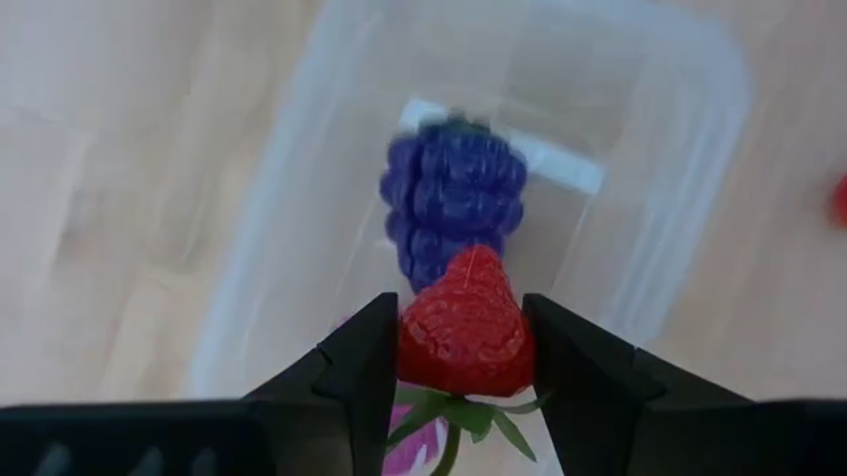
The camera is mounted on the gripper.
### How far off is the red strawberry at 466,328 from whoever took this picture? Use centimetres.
9.0 centimeters

